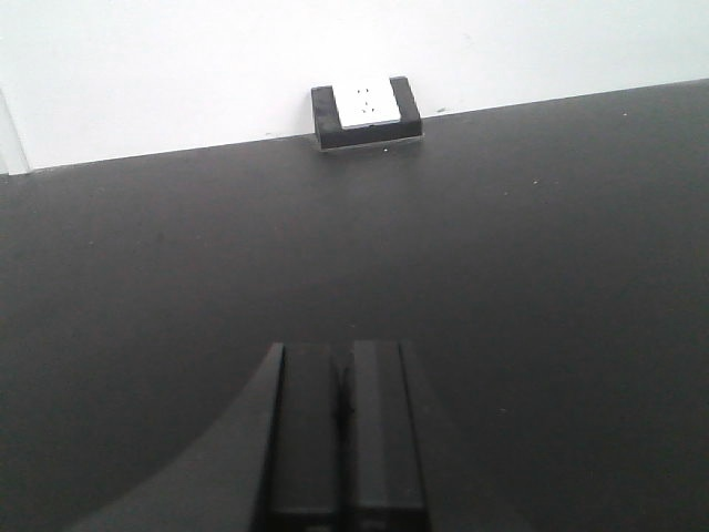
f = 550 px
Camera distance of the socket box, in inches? 30.7
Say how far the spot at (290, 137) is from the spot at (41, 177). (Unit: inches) 14.1
